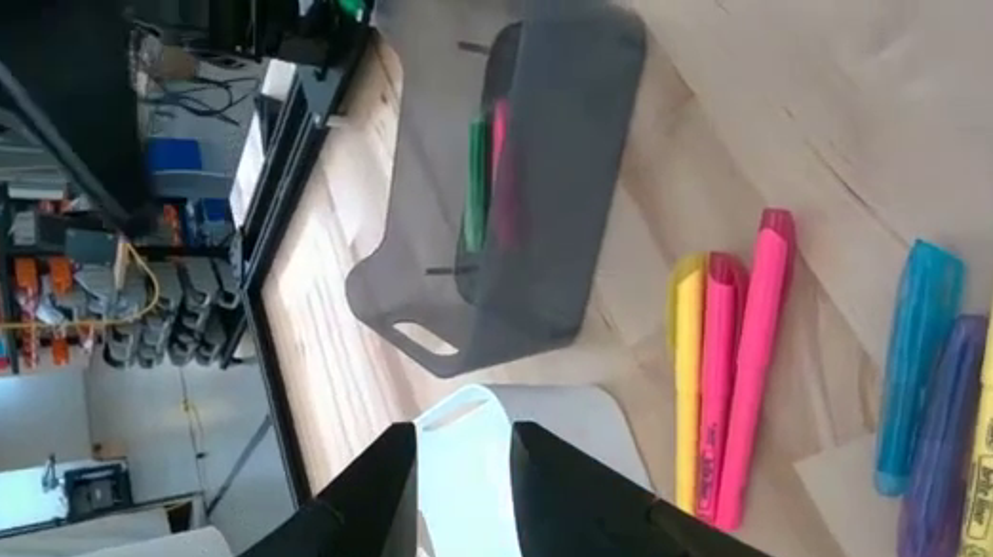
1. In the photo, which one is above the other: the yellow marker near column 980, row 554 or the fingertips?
The fingertips
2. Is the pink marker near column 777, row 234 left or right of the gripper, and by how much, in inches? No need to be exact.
5 inches right
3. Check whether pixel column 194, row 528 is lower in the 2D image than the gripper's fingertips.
Yes
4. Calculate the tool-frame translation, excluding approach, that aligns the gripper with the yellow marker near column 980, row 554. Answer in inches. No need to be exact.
7 inches right and 3 inches down
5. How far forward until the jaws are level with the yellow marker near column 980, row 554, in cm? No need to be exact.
About 6 centimetres
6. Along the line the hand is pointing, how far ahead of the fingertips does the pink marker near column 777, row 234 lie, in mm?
About 136 millimetres
